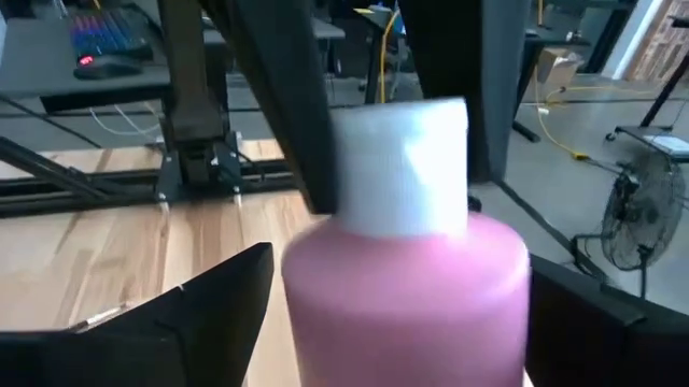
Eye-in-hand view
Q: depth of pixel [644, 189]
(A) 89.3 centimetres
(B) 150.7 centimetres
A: B
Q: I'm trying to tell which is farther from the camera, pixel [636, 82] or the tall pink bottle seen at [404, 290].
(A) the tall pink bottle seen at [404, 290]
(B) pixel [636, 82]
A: B
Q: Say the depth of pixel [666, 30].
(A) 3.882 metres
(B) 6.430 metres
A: A
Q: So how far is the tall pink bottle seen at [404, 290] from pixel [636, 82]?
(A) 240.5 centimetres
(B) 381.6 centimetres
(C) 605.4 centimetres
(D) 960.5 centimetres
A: C
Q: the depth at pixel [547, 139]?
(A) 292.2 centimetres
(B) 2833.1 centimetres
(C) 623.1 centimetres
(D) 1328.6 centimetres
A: A
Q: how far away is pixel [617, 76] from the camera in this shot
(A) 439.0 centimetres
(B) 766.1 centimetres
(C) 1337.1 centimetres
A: A
